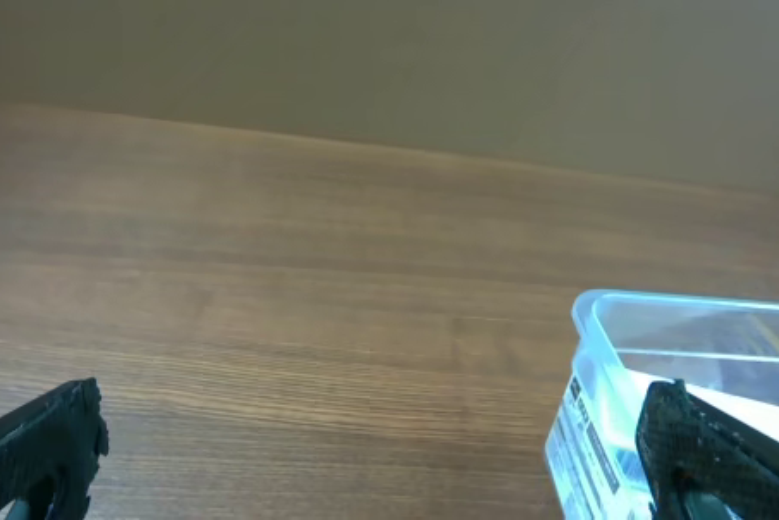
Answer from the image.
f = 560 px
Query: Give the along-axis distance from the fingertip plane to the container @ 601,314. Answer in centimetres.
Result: 13.8 centimetres
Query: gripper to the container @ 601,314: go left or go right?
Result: right
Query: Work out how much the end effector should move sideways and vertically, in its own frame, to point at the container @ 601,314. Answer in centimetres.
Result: right 10.5 centimetres, down 8.2 centimetres
